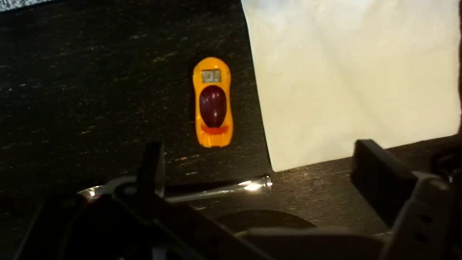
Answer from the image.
What's your best estimate of how long the small orange toy car is (centimetres)? Format: JSON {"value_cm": 7.2}
The small orange toy car less wide than 6 centimetres? Format: JSON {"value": true}
Next: the small orange toy car or the shiny metal utensil, which is closer to the camera? Format: JSON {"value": "small orange toy car"}
